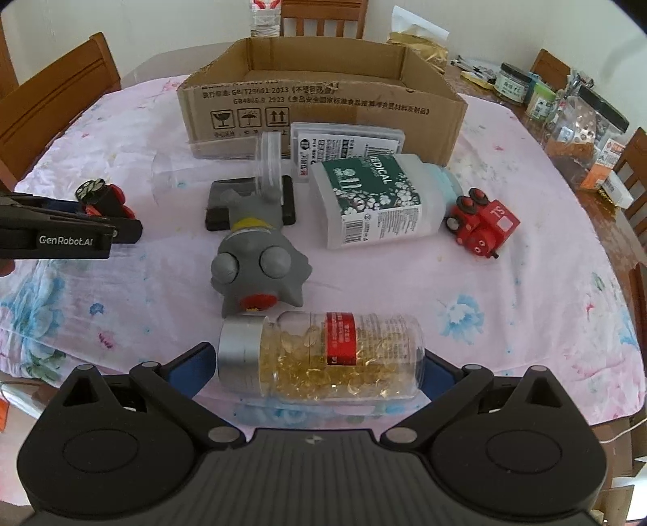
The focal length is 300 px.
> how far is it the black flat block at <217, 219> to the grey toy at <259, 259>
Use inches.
2.9 inches.
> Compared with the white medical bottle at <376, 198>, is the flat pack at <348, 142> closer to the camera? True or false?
False.
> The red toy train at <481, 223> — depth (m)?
0.202 meters.
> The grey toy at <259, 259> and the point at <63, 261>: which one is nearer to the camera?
The grey toy at <259, 259>.
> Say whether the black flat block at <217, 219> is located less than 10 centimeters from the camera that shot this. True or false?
False.
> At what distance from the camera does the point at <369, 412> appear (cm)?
15.0 centimeters.
